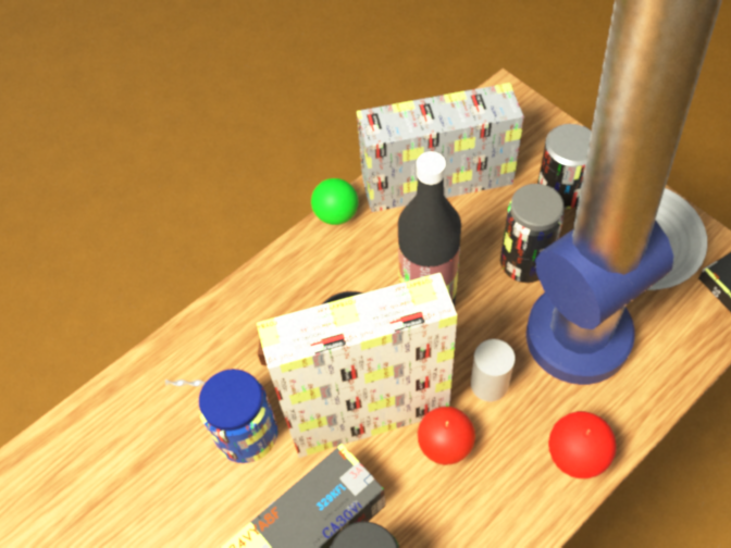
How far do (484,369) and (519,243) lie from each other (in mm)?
178

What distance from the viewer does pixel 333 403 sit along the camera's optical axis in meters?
0.975

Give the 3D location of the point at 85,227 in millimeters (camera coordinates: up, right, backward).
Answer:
(121, -734, -2327)

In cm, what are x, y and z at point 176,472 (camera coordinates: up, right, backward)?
(-24.3, -23.1, -108.2)

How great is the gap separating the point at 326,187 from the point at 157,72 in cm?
157.4

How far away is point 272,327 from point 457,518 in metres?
0.347

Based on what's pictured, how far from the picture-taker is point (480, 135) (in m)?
1.168

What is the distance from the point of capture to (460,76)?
100.21 inches

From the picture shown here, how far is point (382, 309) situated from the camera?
34.84 inches

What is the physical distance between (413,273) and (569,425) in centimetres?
25.9

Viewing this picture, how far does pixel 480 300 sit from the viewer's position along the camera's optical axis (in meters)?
1.184

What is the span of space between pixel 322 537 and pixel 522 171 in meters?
0.622

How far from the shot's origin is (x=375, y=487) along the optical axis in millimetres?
988

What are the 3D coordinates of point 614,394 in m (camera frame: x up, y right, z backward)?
(-0.154, 0.318, -1.104)

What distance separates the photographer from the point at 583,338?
1062 millimetres

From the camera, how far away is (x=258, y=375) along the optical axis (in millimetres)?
1143

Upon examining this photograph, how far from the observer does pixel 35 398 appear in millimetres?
2080

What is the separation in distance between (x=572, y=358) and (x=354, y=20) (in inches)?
72.63
